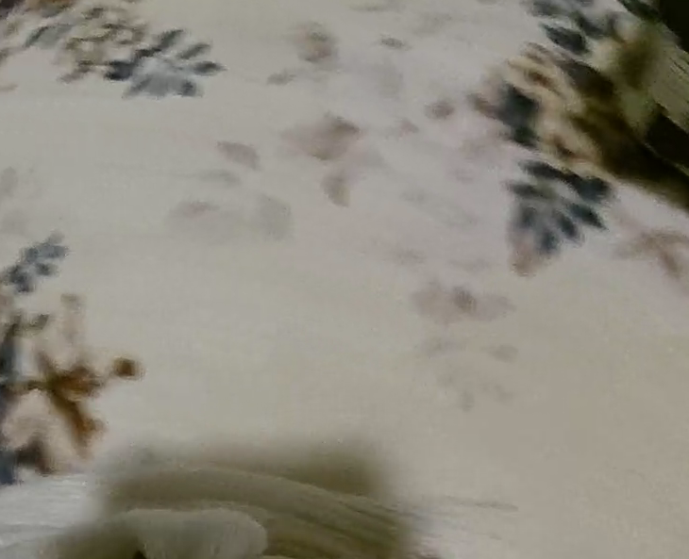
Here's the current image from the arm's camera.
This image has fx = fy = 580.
Operator: What's the camera's distance to pixel <57, 245>, in inches?
Robot: That's 10.7 inches.
Operator: Which is the more faraway one, pixel <641, 196> or pixel <395, 545>?
Robot: Pixel <641, 196>, it's more distant.
Operator: Quick check: how far is pixel <312, 235> from pixel <395, 545>, in inches?
Robot: They're about 4.9 inches apart.
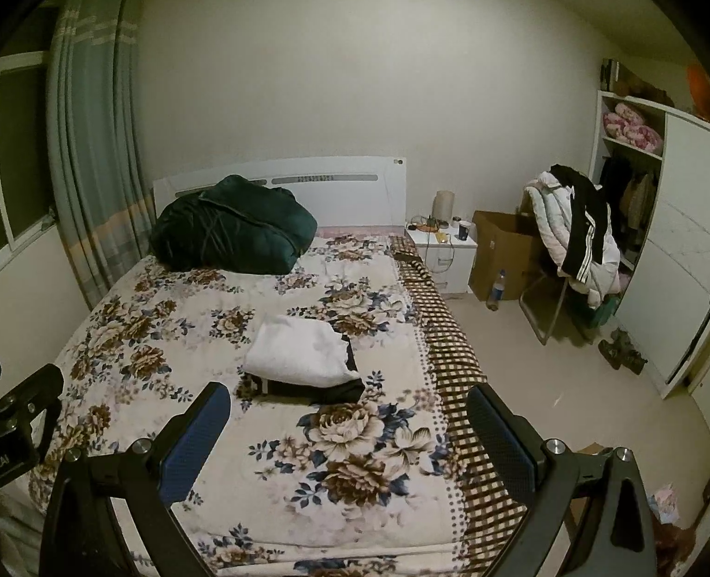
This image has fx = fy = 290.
Operator: What's the camera's distance to pixel <426, 352>, in inches?
Robot: That's 35.3 inches.
Operator: Which is the more faraway one, pixel <351, 374> or pixel <319, 177>?
Robot: Pixel <319, 177>, it's more distant.
Operator: Quick check: how far is pixel <351, 374> from pixel <474, 203>, in inches?
Robot: They're about 69.1 inches apart.
